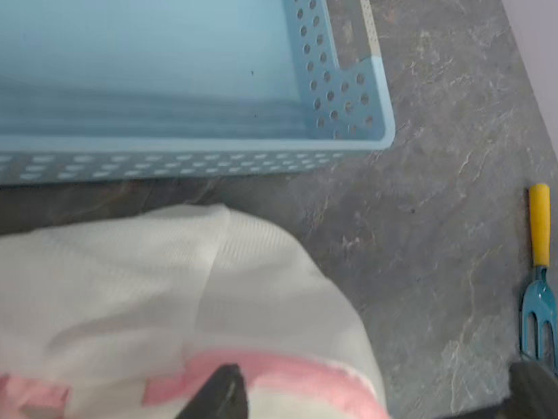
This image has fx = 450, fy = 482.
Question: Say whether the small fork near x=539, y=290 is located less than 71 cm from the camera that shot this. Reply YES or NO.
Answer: YES

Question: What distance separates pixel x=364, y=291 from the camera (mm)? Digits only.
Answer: 365

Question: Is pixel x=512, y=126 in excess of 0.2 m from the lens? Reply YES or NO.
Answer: YES

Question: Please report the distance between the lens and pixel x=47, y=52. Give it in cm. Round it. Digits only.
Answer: 27

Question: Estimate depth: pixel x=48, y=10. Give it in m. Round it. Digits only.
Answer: 0.28

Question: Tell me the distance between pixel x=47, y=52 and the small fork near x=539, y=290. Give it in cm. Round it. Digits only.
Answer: 50

